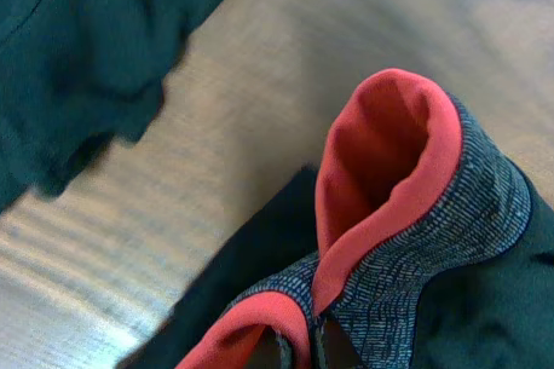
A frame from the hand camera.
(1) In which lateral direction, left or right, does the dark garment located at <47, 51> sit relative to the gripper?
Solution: left
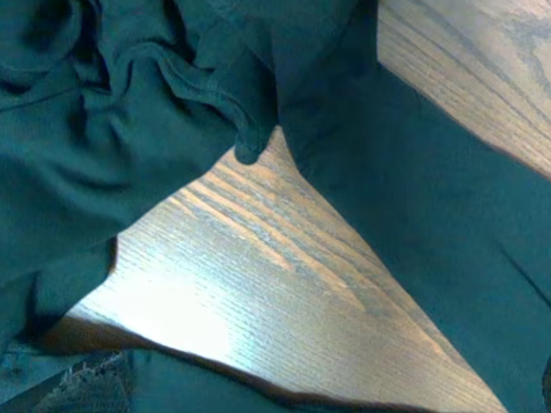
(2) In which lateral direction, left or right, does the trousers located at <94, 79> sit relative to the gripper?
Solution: left
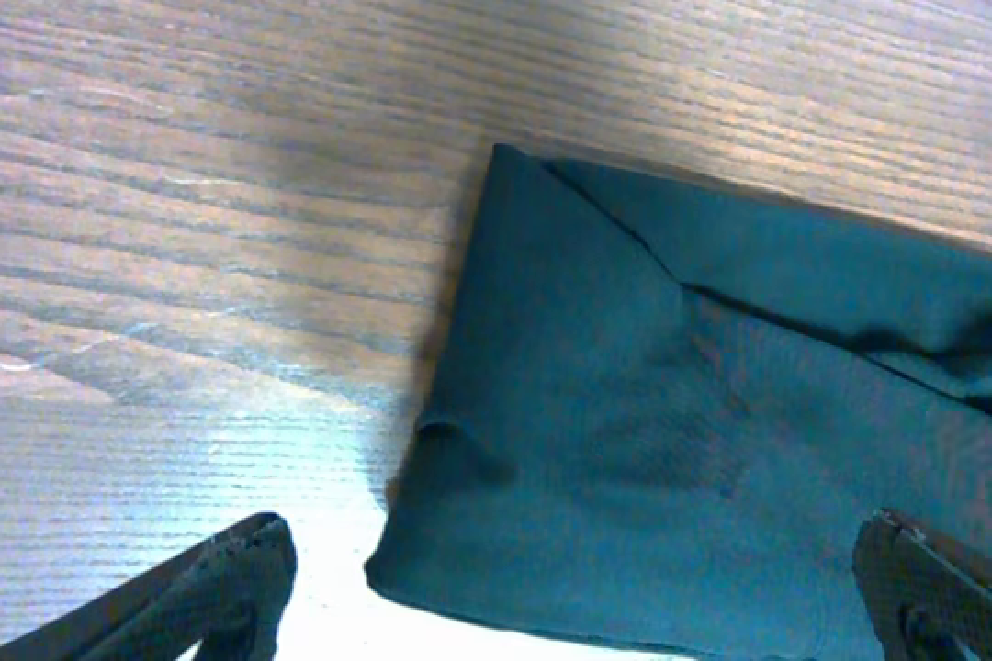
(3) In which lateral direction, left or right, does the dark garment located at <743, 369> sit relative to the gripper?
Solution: right
